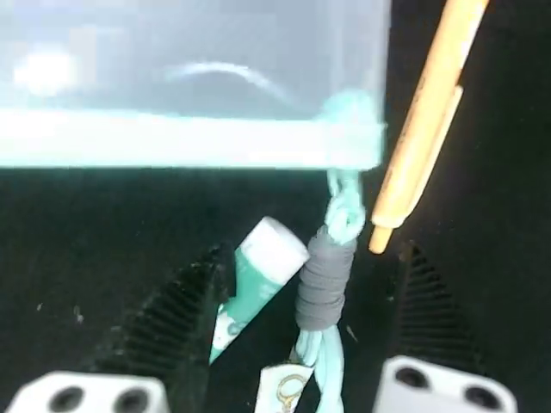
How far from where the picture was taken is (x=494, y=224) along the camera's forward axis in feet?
0.49

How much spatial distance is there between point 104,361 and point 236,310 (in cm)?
4.8

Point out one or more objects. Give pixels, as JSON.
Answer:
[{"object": "zip cord", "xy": [325, 284]}]

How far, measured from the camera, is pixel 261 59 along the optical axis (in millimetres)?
122

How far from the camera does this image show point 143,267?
5.43 inches

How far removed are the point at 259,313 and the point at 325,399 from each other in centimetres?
3.9

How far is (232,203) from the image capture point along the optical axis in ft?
0.44

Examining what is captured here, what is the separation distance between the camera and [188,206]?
133mm

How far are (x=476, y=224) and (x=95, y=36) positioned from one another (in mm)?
145

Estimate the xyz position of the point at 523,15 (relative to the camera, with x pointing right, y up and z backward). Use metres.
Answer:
(0.083, 0.061, -0.127)

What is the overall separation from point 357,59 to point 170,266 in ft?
0.31

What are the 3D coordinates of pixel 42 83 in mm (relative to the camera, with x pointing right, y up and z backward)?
(-68, 35, -116)

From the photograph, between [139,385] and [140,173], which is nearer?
[139,385]

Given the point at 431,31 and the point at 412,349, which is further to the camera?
the point at 431,31

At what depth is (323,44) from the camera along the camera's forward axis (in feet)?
0.40

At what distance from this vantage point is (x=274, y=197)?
135 mm

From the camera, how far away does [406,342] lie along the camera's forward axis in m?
0.09
